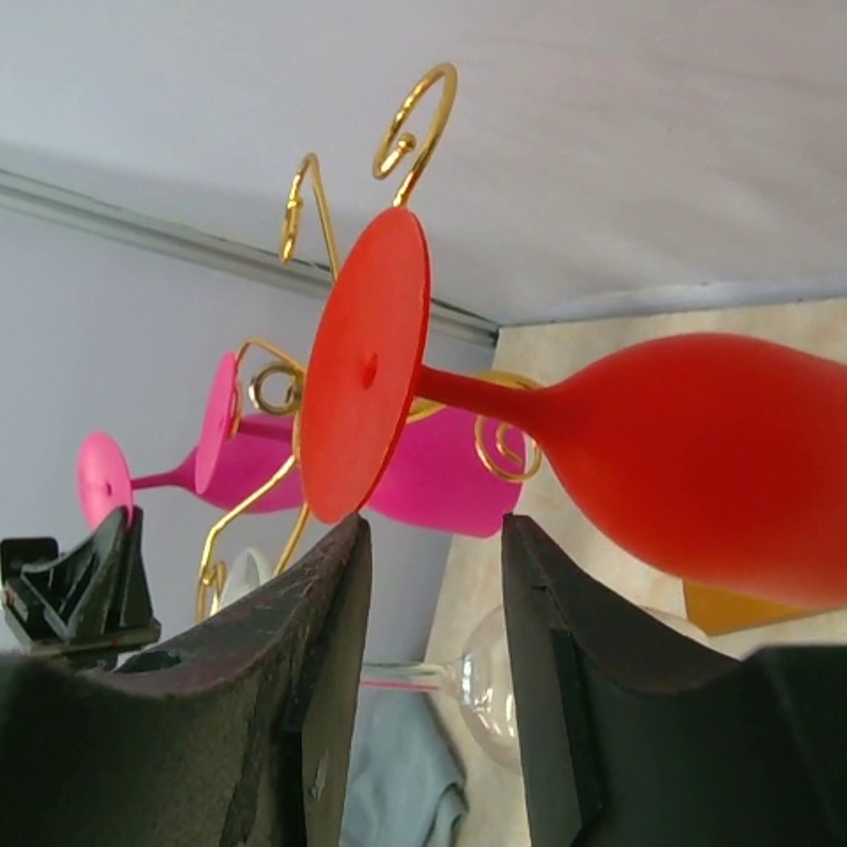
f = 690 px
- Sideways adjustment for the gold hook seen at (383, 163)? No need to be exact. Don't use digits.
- Twenty-two millimetres to the left
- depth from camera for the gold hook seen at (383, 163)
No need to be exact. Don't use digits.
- Two hundred forty-four millimetres
